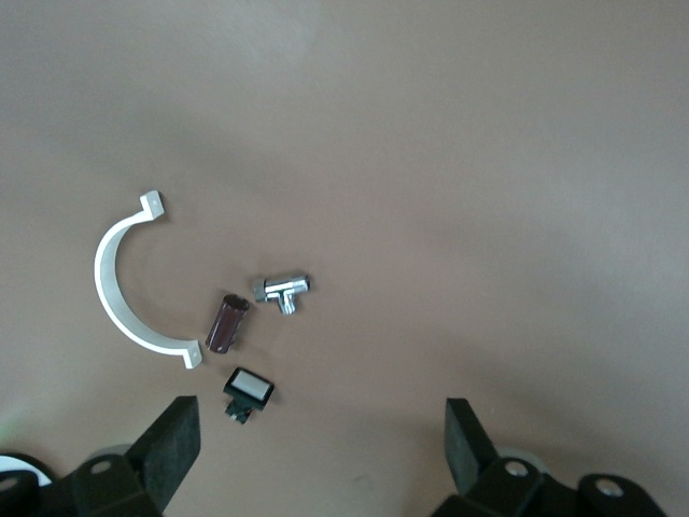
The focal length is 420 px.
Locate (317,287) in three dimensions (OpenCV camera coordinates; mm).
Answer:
(-33, 26, 448)

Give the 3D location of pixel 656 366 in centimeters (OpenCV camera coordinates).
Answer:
(31.7, 10.6, 42.5)

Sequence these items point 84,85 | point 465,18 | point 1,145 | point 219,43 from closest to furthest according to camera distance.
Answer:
point 465,18, point 219,43, point 84,85, point 1,145

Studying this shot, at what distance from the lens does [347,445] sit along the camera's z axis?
0.50 metres

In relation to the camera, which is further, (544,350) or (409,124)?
(544,350)

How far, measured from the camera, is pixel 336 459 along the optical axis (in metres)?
0.51

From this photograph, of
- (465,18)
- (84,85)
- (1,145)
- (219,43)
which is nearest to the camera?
(465,18)

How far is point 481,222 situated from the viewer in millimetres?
407

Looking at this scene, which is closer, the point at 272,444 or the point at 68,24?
the point at 68,24

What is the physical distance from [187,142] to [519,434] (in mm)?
478

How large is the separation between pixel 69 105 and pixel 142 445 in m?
0.44

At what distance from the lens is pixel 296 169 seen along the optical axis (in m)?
0.42

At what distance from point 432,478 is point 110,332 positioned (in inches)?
16.78

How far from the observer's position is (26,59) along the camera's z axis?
1.378 ft

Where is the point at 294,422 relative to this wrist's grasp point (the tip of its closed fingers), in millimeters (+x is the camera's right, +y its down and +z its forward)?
(-54, 130, 337)

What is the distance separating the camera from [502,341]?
0.44 m

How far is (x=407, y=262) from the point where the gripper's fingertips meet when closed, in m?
0.28

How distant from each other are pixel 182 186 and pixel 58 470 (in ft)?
1.50

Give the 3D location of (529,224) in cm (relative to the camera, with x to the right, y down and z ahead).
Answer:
(17.5, -3.7, 40.2)

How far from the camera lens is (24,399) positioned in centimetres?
54.8

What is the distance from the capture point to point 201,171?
42.9 cm

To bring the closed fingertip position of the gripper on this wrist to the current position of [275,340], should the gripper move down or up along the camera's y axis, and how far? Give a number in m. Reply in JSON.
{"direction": "down", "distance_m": 0.026}

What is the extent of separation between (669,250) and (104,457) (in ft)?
1.54

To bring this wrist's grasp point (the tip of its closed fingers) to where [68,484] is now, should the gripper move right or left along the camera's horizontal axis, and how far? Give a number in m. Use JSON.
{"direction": "left", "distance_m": 0.060}

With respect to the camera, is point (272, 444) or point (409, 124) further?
point (272, 444)

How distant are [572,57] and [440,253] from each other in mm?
206

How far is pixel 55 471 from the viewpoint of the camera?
57.8 centimetres
